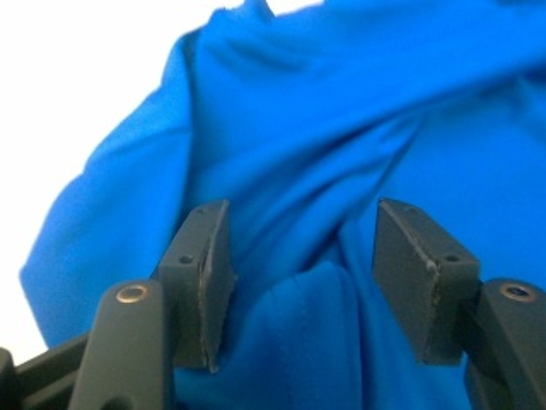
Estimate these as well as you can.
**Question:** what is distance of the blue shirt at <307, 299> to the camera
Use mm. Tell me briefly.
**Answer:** From the viewpoint of this photo, the blue shirt at <307, 299> is 98 mm away.

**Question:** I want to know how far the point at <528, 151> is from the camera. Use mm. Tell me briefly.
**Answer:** The point at <528, 151> lies at roughly 141 mm from the camera.

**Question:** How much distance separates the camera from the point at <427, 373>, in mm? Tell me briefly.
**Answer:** Looking through the camera, the point at <427, 373> is about 98 mm away.

